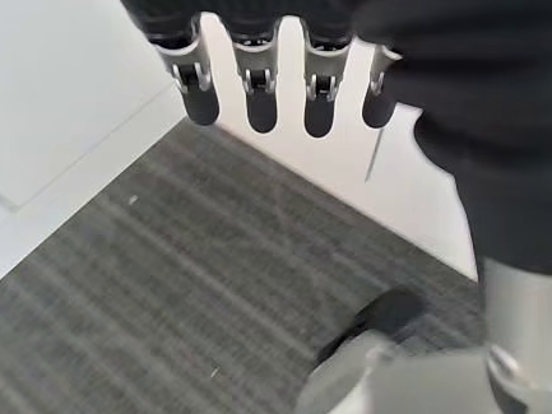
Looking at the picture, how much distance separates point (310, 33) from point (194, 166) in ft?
2.325

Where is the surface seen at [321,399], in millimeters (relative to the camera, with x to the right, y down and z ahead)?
(31, 126, 254)

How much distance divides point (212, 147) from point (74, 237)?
300mm

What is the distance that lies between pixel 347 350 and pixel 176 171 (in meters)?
0.613

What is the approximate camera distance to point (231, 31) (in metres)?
0.126

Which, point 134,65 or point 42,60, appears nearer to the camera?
point 42,60

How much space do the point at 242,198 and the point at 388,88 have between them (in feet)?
2.319

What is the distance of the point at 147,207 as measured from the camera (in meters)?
0.783

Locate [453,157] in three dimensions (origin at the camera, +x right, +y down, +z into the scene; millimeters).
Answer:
(29, -8, 62)

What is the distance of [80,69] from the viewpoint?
0.642 metres

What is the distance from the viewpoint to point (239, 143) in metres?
0.829

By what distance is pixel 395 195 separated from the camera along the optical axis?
2.021ft

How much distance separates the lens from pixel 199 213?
0.767 meters

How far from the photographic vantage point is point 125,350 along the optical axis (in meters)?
0.671

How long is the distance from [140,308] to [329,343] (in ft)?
1.060

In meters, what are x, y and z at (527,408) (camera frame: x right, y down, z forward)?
(0.064, 0.051, 0.093)

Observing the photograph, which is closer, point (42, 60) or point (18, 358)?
point (42, 60)

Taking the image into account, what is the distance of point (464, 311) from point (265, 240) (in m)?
0.368

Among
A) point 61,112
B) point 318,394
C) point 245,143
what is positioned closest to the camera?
point 318,394

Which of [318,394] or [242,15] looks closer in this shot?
[242,15]

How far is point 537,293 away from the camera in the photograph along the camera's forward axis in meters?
0.066

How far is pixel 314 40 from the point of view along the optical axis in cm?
12.9

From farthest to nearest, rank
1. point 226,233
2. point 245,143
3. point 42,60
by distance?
1. point 245,143
2. point 226,233
3. point 42,60
